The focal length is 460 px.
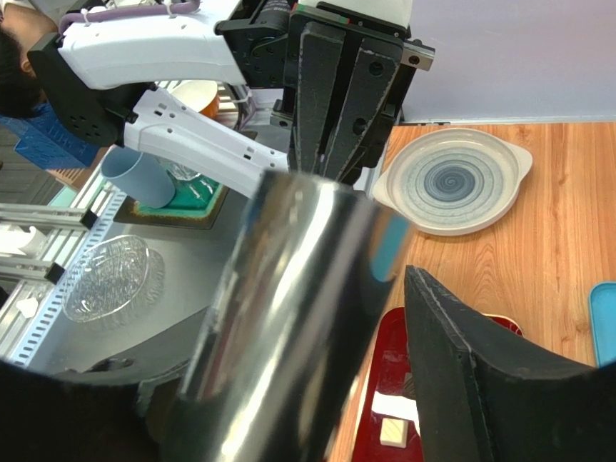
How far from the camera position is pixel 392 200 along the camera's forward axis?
65.5 cm

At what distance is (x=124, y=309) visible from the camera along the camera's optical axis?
720mm

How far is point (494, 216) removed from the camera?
58.0cm

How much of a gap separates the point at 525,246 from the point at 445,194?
0.425 feet

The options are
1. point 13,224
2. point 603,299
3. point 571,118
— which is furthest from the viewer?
point 13,224

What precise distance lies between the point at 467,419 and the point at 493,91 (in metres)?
0.74

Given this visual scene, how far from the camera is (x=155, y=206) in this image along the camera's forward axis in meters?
0.80

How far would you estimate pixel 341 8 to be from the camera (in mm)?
236

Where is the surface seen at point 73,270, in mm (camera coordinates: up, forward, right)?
(-65, 800, -390)

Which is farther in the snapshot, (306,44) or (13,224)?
(13,224)

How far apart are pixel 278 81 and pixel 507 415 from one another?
33.6cm

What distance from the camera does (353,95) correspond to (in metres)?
0.24

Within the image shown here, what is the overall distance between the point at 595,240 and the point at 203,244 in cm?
55.1

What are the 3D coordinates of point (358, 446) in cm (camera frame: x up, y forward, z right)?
(-23.2, 49.6, 5.5)

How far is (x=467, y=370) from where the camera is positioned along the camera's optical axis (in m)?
0.07

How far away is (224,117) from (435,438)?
842mm

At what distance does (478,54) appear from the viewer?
666 mm

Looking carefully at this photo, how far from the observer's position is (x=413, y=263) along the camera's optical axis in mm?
604

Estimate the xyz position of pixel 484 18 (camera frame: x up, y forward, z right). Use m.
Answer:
(0.298, 0.618, 0.247)

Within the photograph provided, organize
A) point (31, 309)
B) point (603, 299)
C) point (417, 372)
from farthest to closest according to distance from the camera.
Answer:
1. point (31, 309)
2. point (603, 299)
3. point (417, 372)

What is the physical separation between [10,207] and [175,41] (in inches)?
29.78

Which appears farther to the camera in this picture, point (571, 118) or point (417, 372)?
point (571, 118)
